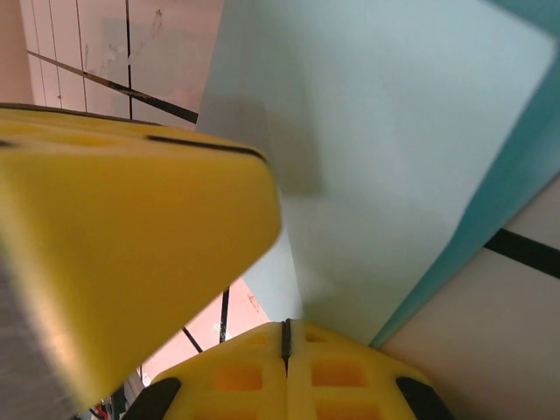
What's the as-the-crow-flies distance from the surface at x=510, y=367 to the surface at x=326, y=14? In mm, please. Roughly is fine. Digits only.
75
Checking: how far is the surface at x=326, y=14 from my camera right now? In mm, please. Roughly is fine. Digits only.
73
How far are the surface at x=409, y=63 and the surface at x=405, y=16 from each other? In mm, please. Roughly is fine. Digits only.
8
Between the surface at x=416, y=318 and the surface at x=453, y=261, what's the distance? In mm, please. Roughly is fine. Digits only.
15
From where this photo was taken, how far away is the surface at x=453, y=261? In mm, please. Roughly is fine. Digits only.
60
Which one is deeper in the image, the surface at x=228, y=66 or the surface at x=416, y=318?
surface at x=228, y=66
